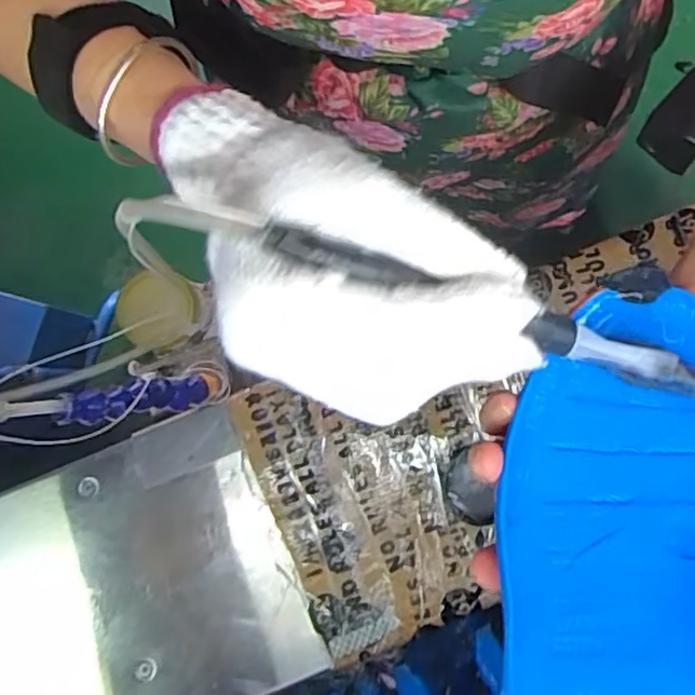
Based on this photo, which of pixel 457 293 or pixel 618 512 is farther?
pixel 618 512

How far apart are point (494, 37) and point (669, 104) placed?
11.7cm

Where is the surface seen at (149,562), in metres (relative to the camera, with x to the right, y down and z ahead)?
(-0.166, 0.179, 0.616)

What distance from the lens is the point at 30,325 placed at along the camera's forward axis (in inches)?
45.67

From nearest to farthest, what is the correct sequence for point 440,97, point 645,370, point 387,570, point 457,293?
point 457,293
point 645,370
point 440,97
point 387,570

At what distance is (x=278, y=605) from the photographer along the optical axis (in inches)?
23.60

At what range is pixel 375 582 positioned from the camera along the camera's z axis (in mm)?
589

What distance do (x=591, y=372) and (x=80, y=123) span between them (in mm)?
249

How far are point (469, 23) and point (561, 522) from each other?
7.20 inches

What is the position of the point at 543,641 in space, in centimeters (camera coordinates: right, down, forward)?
(6.2, 9.0, 21.8)

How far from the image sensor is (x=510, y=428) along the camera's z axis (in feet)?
0.844

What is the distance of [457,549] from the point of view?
0.579 meters

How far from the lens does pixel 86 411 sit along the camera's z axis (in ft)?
1.644

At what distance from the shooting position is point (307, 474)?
59.7 cm

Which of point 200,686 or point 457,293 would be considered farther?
point 200,686

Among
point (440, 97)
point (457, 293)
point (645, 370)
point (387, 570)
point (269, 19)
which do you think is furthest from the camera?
point (387, 570)

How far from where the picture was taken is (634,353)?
0.763ft

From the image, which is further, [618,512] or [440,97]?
[440,97]

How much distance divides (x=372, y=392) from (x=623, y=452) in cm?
9.6

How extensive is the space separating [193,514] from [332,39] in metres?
0.458

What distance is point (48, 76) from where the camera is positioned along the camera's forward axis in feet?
0.955

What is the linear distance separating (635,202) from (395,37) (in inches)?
45.74

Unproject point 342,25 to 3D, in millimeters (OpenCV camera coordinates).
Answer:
(-2, -123, 241)
